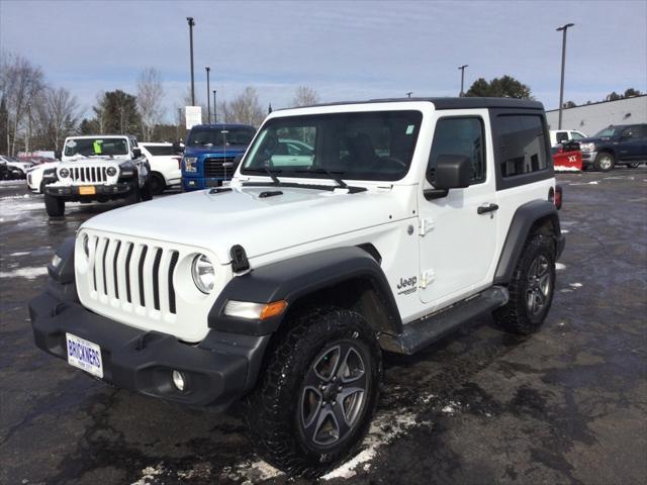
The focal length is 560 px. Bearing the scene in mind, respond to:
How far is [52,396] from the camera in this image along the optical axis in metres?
3.74

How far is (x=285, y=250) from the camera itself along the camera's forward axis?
2.76m

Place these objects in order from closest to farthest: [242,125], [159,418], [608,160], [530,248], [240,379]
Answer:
[240,379], [159,418], [530,248], [242,125], [608,160]

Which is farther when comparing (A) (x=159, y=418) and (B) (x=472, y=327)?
(B) (x=472, y=327)

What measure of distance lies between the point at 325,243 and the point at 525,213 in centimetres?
227

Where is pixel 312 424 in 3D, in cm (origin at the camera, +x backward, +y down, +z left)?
(-275, 90, 5)

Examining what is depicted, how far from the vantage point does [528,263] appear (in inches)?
181

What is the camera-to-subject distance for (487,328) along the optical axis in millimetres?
5078

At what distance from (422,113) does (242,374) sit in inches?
84.2

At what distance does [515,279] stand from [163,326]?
2951 mm

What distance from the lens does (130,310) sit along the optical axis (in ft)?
9.35

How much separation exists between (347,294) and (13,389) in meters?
2.47

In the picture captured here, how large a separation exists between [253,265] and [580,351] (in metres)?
3.14

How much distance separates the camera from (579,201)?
1404 centimetres

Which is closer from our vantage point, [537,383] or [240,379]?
[240,379]

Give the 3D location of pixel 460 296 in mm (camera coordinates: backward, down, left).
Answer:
(-3971, 384, -972)

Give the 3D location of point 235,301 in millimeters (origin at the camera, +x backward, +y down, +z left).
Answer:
(-2475, 262, 391)

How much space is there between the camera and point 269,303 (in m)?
2.42

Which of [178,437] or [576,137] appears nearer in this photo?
[178,437]

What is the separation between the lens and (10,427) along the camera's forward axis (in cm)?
334

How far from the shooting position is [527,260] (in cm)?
457

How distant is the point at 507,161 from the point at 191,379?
3158 mm

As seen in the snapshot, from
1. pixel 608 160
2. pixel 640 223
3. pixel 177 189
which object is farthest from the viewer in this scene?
pixel 608 160
